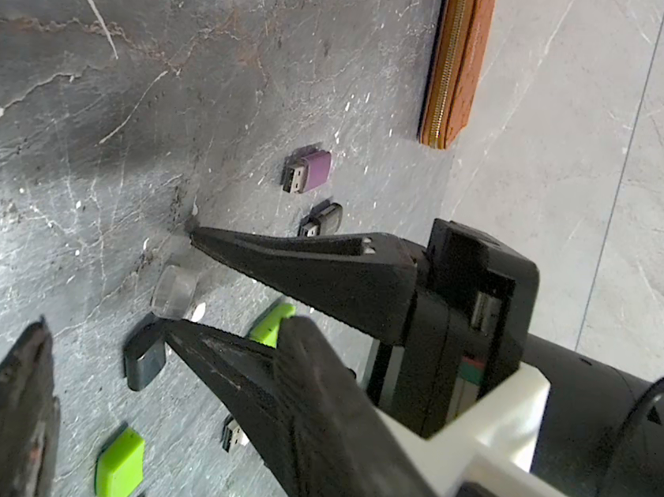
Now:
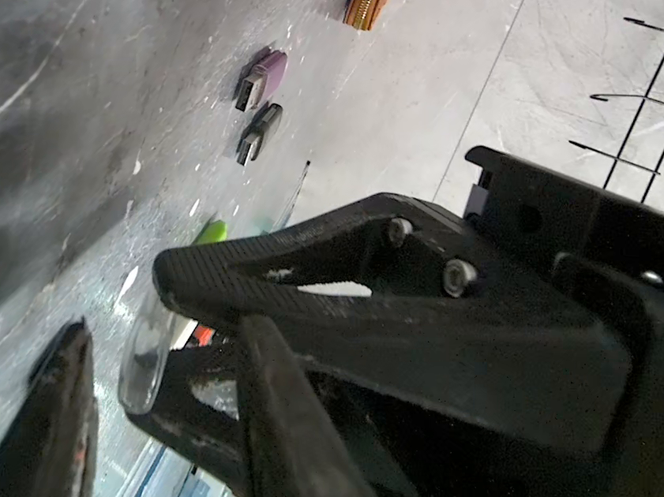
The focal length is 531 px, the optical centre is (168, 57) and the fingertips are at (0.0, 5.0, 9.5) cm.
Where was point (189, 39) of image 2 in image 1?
[227, 122]
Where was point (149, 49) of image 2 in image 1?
[195, 123]
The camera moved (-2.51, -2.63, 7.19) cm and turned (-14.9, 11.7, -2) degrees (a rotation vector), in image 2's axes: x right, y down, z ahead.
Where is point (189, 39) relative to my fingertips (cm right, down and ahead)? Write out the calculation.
Same point in image 1: (227, 122)
Lens distortion: small
Corrected for the turn = (227, 122) rotated by (14.9, -11.7, 2) degrees = (118, -17)
Disparity in x = 118 - 189 = -71 px
Pixels from centre = 118 - 168 = -50 px
Depth = (focal length × move right - pixels from centre × move ahead) / disparity = (531 × (-2.51) - (-50) × 7.19) / (-71) = (-1332.81 - (-359.5)) / (-71) = -973.31 / (-71) = 13.7 cm
Right of the camera = (x - centre x) × depth / focal length = (189 - 168) × 13.7 / 531 = 0.5 cm
Down from the camera = (y - centre y) × depth / focal length = (39 - 57) × 13.7 / 531 = -0.5 cm
From the fingertips = (right, down, depth) - fingertips = (0.5, -0.5, 13.7) - (0.0, 5.0, 9.5) = (0.5, -5.5, 4.2) cm
Would the fingertips close on that exact spot? no
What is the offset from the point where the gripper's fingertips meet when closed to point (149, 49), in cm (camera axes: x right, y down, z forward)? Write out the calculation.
Same point in image 1: (195, 123)
Lens distortion: small, but non-square pixels can throw off triangulation
Depth by eye ≈ 11.6 cm
Right of the camera = (x - centre x) × depth / focal length = (149 - 168) × 11.6 / 531 = -0.4 cm
Down from the camera = (y - centre y) × depth / focal length = (49 - 57) × 11.6 / 531 = -0.2 cm
From the fingertips = (right, down, depth) - fingertips = (-0.4, -0.2, 11.6) - (0.0, 5.0, 9.5) = (-0.4, -5.2, 2.1) cm
Would the fingertips close on that exact spot? no
